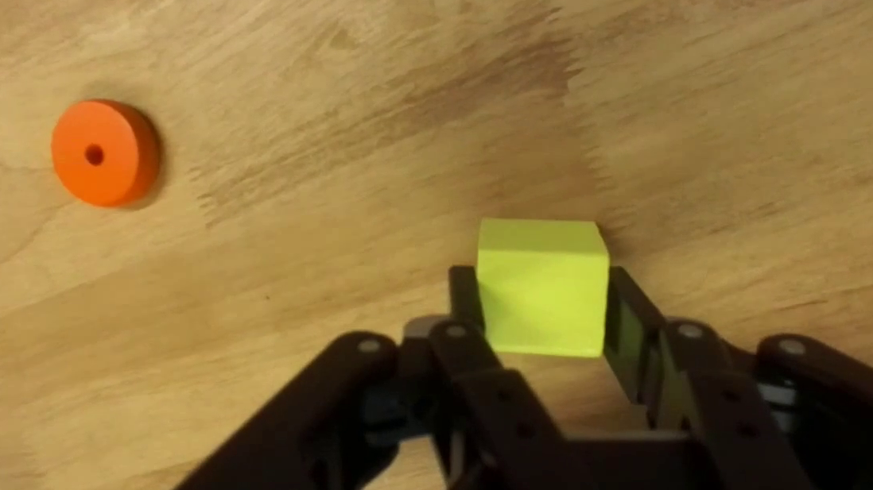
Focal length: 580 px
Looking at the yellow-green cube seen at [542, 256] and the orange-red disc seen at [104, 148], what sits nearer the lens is the yellow-green cube.
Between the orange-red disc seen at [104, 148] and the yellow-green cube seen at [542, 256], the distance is 15.1 centimeters.
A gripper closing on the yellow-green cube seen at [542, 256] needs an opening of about 3.4 centimeters.
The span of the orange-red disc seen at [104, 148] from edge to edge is 3.7 centimeters.
